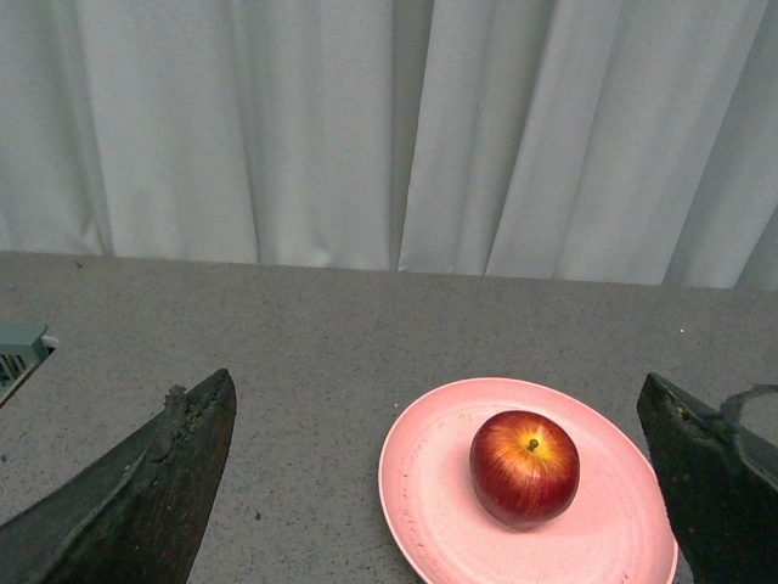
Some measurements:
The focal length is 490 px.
<question>Pushing the apple rightward: does that bring it nearer the image centre?</question>
<answer>No.</answer>
<question>In photo terms, if a rope tied to the apple is pulled rightwards, does the apple move away from the centre or toward the centre?</question>
<answer>Away from the centre.</answer>
